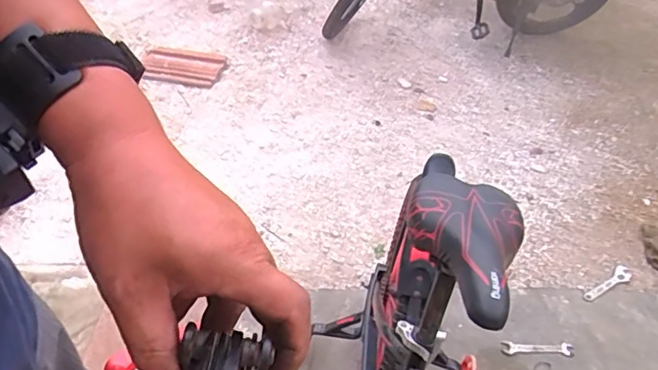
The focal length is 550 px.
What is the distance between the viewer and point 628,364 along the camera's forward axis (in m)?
1.270

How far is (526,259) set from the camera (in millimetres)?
1502

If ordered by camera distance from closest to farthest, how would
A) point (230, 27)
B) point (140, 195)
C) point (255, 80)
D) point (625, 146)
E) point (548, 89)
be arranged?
point (140, 195) → point (625, 146) → point (548, 89) → point (255, 80) → point (230, 27)

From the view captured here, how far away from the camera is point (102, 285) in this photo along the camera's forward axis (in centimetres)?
26.0

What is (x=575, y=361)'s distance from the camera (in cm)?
128.3

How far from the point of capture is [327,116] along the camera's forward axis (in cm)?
202.4

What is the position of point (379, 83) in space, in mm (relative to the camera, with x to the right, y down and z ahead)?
(202, -406, 2189)

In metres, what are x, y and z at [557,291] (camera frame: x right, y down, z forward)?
(0.596, 0.279, 1.429)

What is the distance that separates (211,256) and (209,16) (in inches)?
106.35

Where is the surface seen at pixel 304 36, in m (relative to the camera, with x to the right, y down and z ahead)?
(-0.112, -0.683, 2.507)

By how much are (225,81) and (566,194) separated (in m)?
1.373

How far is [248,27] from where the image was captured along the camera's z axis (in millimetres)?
2536

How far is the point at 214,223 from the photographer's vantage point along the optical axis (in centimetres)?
26.8

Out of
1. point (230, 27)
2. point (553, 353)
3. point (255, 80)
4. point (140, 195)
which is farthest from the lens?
point (230, 27)

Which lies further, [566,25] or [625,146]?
[566,25]

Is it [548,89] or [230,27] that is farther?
[230,27]

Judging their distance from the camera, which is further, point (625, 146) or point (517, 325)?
point (625, 146)

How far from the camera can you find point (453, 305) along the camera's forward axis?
1373 millimetres

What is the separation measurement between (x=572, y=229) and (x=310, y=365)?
869 millimetres

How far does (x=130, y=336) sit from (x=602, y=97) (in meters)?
2.086

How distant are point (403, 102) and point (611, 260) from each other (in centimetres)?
92.9

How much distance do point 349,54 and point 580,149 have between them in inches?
40.67

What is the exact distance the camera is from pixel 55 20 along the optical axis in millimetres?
268
